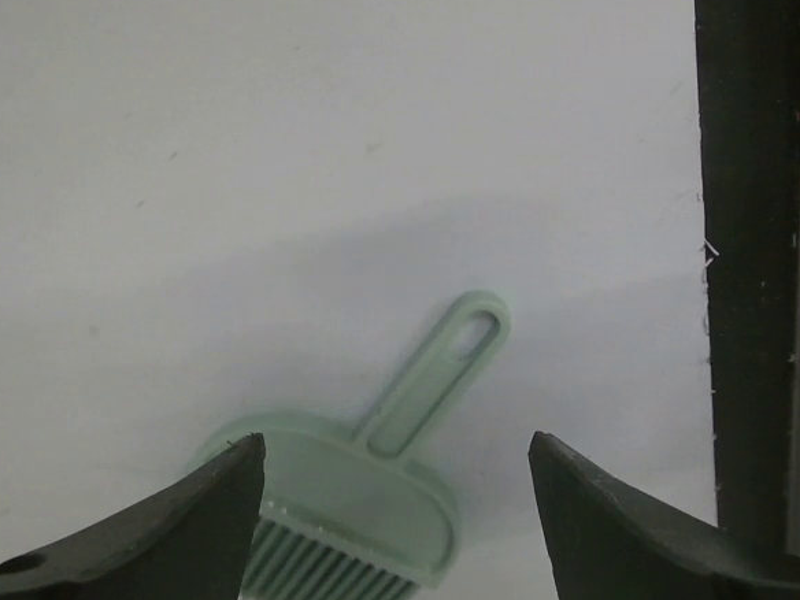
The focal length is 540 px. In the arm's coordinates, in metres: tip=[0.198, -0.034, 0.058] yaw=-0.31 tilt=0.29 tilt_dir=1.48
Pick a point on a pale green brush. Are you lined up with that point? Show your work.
Pale green brush: at (359, 488)
Going straight down, the gripper lands at: (415, 246)
Offset right in the picture ≈ -0.026 m
Offset up in the picture ≈ -0.123 m
Picture right, in the arm's axes = (cos(yaw), sin(yaw)) = (cos(-0.31), sin(-0.31)) = (0.952, -0.305)
Picture up, in the arm's axes = (-sin(yaw), cos(yaw)) = (0.305, 0.952)
Move = offset right × picture right + offset up × picture up = -0.026 × (0.952, -0.305) + (-0.123) × (0.305, 0.952) = (-0.062, -0.109) m
Goal = tip + move = (0.198, -0.034) + (-0.062, -0.109) = (0.136, -0.143) m
Distance to move = √((-0.062)² + (-0.109)²) = 0.125 m
Lined up (within 0.02 m)? 0.125 ≥ 0.02, so no
